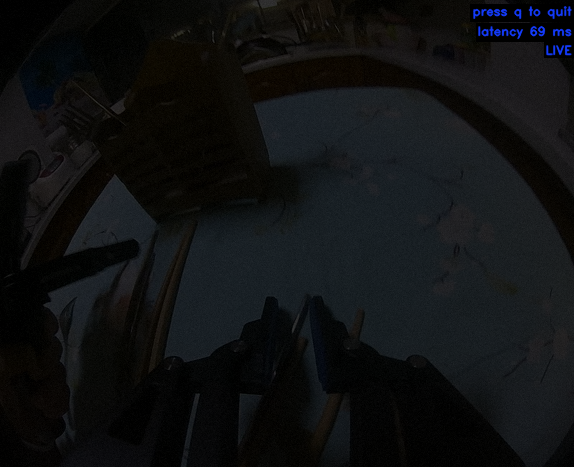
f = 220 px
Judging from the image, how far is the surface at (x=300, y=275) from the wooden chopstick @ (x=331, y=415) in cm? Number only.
8.8
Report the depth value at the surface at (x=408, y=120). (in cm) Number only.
24.1
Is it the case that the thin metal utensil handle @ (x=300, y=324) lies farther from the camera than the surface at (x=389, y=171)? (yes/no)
No
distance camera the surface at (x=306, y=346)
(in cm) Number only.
11.4
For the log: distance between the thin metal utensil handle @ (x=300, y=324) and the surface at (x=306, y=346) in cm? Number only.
1.4
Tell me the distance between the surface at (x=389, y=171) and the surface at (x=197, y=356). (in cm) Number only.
21.6
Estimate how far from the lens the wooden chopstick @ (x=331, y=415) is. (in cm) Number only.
8.7
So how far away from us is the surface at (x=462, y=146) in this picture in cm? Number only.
18.7
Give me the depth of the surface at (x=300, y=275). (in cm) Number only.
14.2
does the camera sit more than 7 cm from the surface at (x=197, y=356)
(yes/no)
Yes
